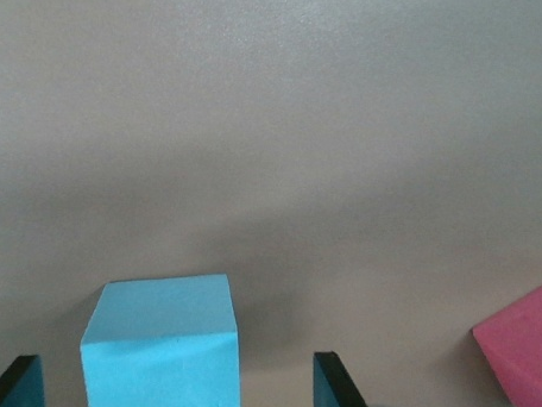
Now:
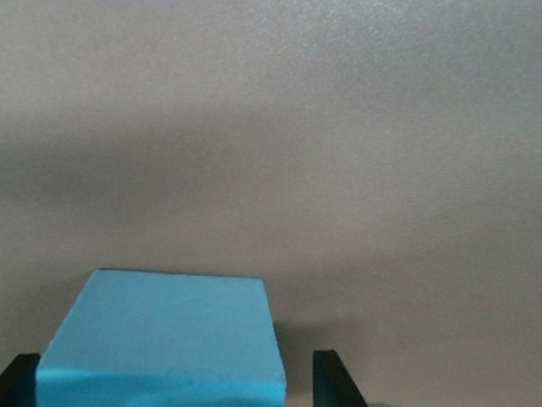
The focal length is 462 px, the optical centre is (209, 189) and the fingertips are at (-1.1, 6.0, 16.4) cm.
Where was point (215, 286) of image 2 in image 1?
[193, 282]
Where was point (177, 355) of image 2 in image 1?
[169, 325]
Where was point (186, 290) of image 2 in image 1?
[172, 287]
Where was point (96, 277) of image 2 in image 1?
[109, 287]
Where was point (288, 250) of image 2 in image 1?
[241, 250]
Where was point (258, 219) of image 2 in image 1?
[218, 231]
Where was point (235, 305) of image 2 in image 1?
[207, 292]
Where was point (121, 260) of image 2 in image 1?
[125, 273]
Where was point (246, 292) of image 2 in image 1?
[214, 283]
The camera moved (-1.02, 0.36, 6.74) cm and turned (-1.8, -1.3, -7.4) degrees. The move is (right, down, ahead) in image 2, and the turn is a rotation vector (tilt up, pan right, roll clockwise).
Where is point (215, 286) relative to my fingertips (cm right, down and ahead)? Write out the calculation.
Same point in image 1: (193, 282)
Lens distortion: small
With the camera's turn undone = (193, 282) rotated by (1.8, 1.3, 7.4) degrees = (193, 265)
Parallax in x = 193 - 215 = -22 px
Pixels from centre = 193 - 209 = -16 px
Depth = (focal length * move right - pixels from centre * move ahead) / parallax = (462 * (-1.02) - (-16) * 6.74) / (-22) = (-471.24 - (-107.84)) / (-22) = -363.4 / (-22) = 16.5 cm
Right of the camera = (x - centre x) * depth / focal length = (215 - 209) * 16.5 / 462 = 0.2 cm
Down from the camera = (y - centre y) * depth / focal length = (286 - 189) * 16.5 / 462 = 3.5 cm
From the fingertips = (right, down, depth) - fingertips = (0.2, 3.5, 16.5) - (-1.1, 6.0, 16.4) = (1.3, -2.5, 0.1) cm
Between the fingers? no
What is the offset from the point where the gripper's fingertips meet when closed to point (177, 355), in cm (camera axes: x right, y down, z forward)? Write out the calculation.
Same point in image 1: (169, 325)
Lens distortion: small
With the camera's turn undone = (169, 325) rotated by (1.8, 1.3, 7.4) degrees = (164, 304)
Parallax in y = 304 - 355 = -51 px
Pixels from centre = 304 - 189 = 115 px
Depth = (focal length * move down - pixels from centre * move ahead) / parallax = (462 * 0.36 - 115 * 6.74) / (-51) = (166.32 - 775.1) / (-51) = -608.78 / (-51) = 11.9 cm
Right of the camera = (x - centre x) * depth / focal length = (177 - 209) * 11.9 / 462 = -0.8 cm
Down from the camera = (y - centre y) * depth / focal length = (355 - 189) * 11.9 / 462 = 4.3 cm
From the fingertips = (right, down, depth) - fingertips = (-0.8, 4.3, 11.9) - (-1.1, 6.0, 16.4) = (0.3, -1.7, -4.5) cm
Between the fingers? no
